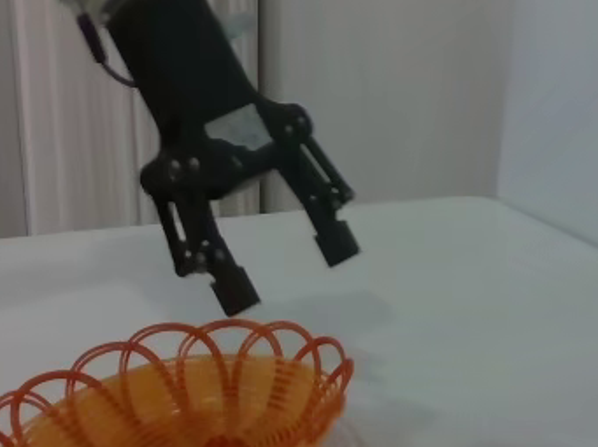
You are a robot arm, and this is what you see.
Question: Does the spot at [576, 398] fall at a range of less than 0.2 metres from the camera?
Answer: No

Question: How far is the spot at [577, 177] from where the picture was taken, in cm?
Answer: Around 79.6 centimetres

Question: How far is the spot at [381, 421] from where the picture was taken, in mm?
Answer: Around 506 millimetres

